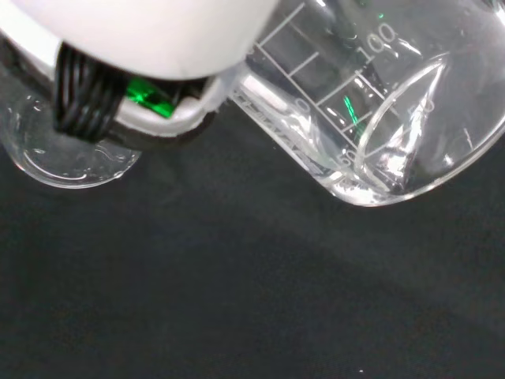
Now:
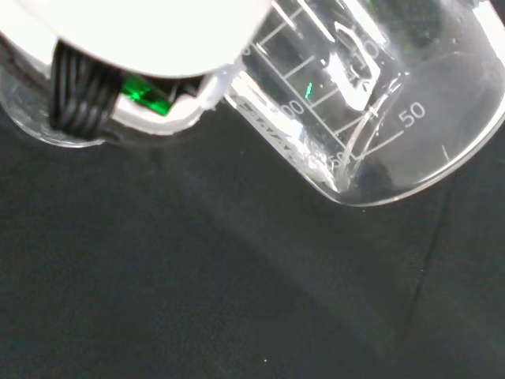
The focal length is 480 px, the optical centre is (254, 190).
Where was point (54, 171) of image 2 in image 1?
[77, 214]
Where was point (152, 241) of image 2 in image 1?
[193, 262]
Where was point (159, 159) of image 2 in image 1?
[184, 178]
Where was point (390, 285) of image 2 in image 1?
out of view
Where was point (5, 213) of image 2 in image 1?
[35, 265]
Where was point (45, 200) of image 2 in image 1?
[73, 243]
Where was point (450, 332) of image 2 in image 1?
out of view
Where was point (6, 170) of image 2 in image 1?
[30, 223]
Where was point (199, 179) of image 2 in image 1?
[232, 188]
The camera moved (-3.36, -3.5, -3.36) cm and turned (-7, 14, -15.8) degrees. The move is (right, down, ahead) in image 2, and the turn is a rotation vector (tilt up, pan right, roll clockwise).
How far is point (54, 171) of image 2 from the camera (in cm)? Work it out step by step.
Same point in image 1: (77, 214)
Lens distortion: small
Without the rotation = (77, 214) rotated by (7, -14, 15.8) degrees = (-65, 81)
Shift in x = -65 - 54 = -119 px
Pixels from centre = -65 - 254 = -319 px
Depth = (focal length × move right - pixels from centre × move ahead) / shift = (480 × (-3.36) - (-319) × (-3.36)) / (-119) = (-1612.8 - 1071.84) / (-119) = -2684.64 / (-119) = 22.6 cm
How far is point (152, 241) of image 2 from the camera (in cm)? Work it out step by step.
Same point in image 1: (193, 262)
Lens distortion: small
Without the rotation = (193, 262) rotated by (7, -14, 15.8) degrees = (59, 169)
Shift in x = 59 - 152 = -93 px
Pixels from centre = 59 - 254 = -195 px
Depth = (focal length × move right - pixels from centre × move ahead) / shift = (480 × (-3.36) - (-195) × (-3.36)) / (-93) = (-1612.8 - 655.2) / (-93) = -2268 / (-93) = 24.4 cm
